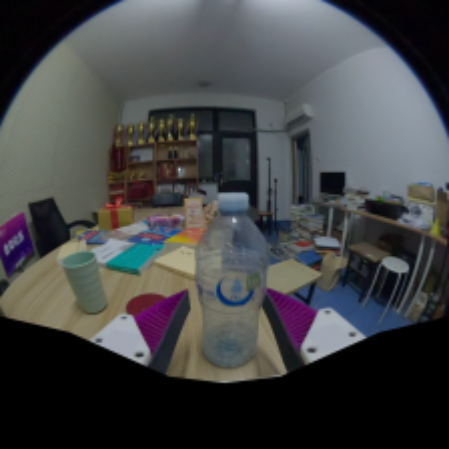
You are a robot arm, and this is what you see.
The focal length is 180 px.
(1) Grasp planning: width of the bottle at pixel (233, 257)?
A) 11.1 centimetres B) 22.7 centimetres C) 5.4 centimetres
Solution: C) 5.4 centimetres
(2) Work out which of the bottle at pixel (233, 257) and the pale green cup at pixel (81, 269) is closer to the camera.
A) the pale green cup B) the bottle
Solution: B) the bottle
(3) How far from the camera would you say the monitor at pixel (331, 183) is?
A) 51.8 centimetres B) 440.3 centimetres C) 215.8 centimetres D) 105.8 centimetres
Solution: C) 215.8 centimetres
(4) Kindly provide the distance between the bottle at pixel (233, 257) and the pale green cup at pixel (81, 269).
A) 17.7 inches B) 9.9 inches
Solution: B) 9.9 inches
